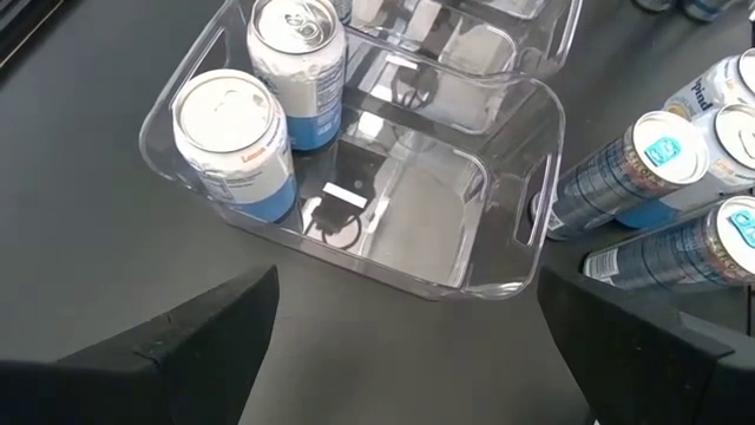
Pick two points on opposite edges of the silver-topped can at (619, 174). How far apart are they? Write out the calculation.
Real span ≈ 4.6 cm
Opposite edges: (607, 145), (634, 206)
Apparent span = √((634 - 607)² + (206 - 145)²) = 67 px
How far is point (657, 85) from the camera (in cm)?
43.4
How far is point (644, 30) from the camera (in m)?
0.46
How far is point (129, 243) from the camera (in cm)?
30.5
